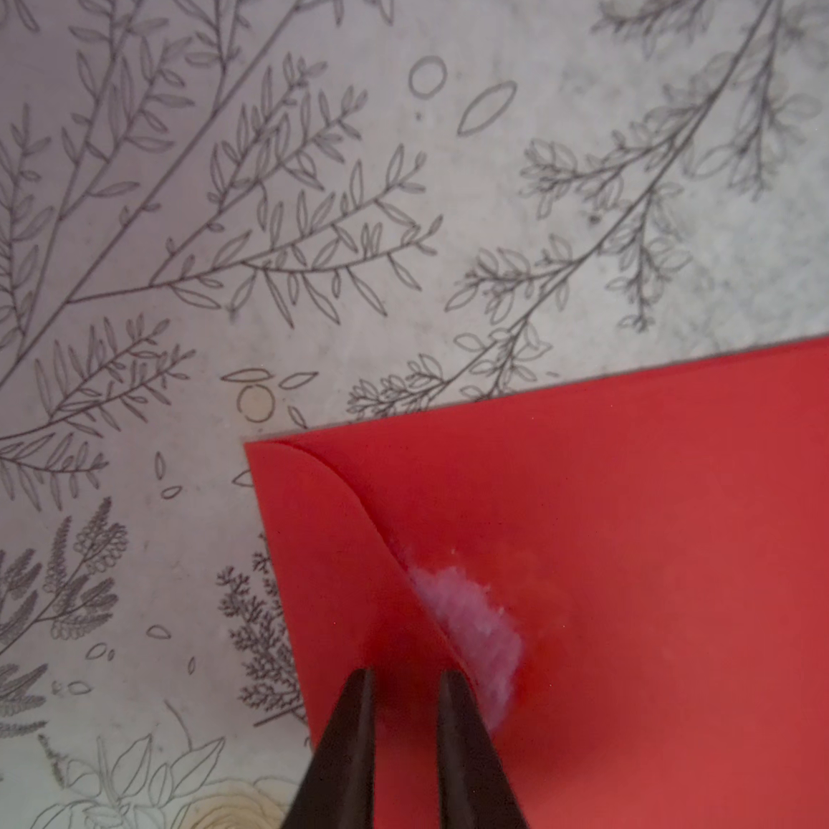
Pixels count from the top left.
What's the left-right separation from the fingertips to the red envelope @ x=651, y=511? 1.6 in to the right.
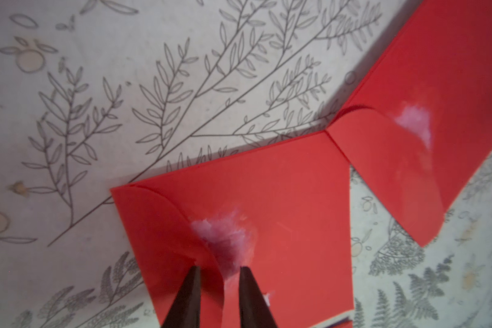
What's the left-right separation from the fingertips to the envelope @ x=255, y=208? 0.6 in to the right.
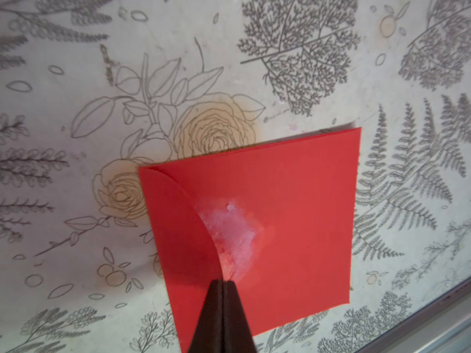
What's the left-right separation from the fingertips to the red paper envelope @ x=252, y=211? 0.5 in to the right.
